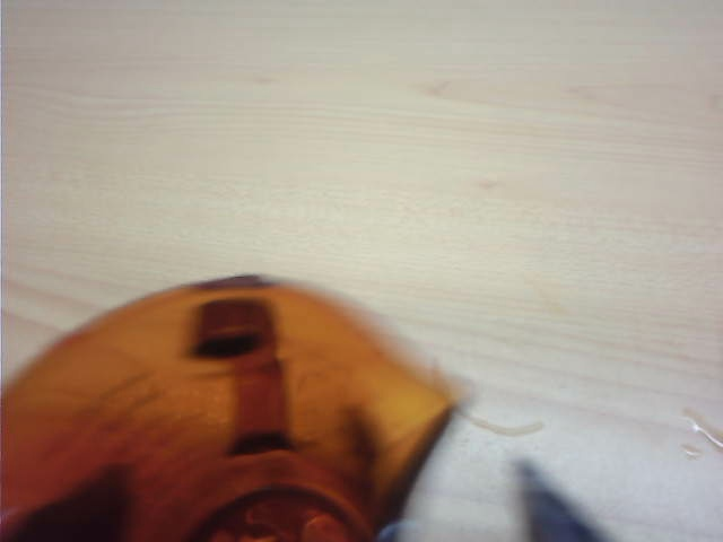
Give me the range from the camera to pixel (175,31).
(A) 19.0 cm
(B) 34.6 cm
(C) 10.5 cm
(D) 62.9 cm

B

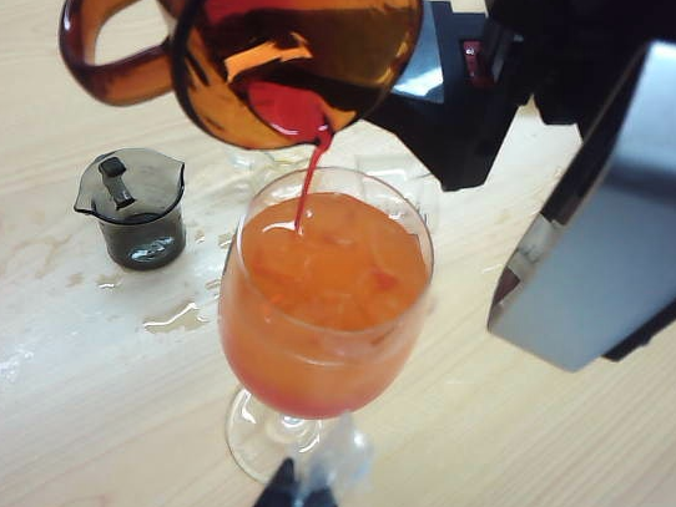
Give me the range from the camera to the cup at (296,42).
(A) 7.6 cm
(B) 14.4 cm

B

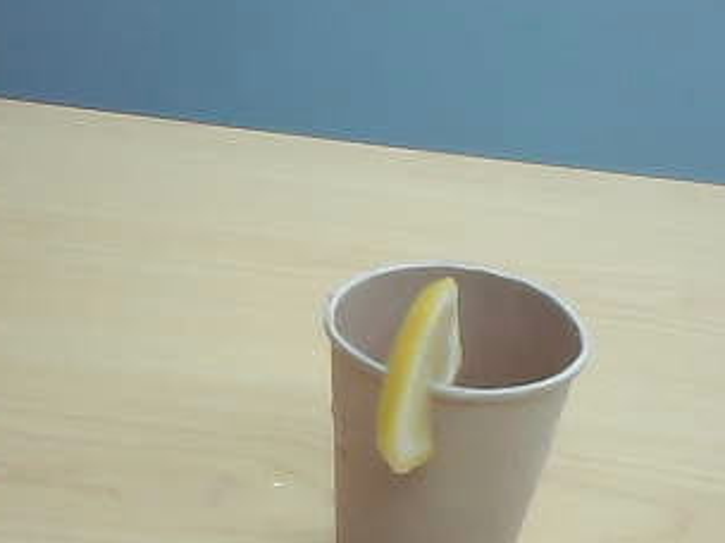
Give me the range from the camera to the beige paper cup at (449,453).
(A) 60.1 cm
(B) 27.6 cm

B

